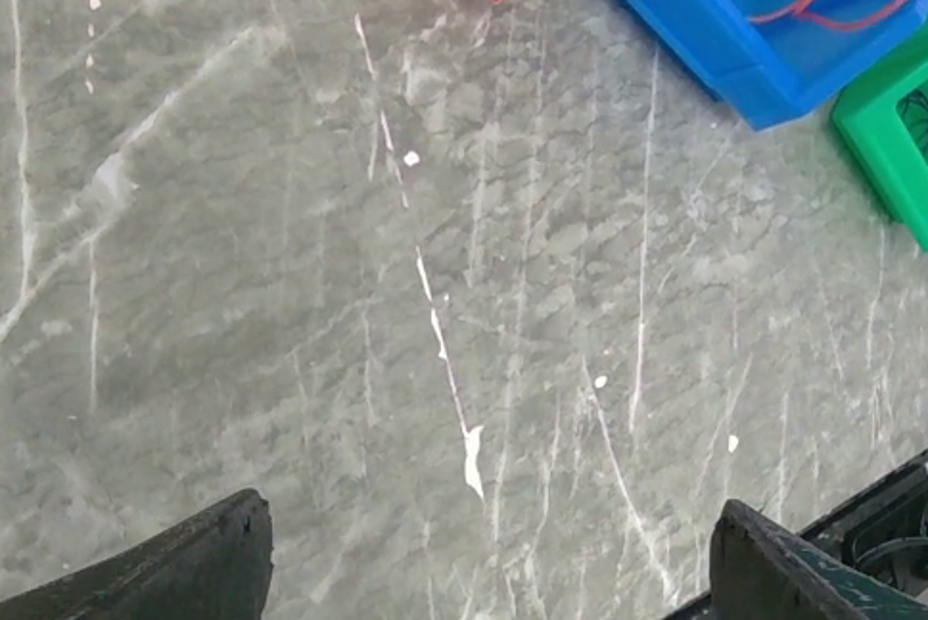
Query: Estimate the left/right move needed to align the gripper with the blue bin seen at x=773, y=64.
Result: Right by 0.129 m.
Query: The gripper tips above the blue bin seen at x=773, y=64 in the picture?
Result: No.
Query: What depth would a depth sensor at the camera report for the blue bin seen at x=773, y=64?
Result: 0.416 m.
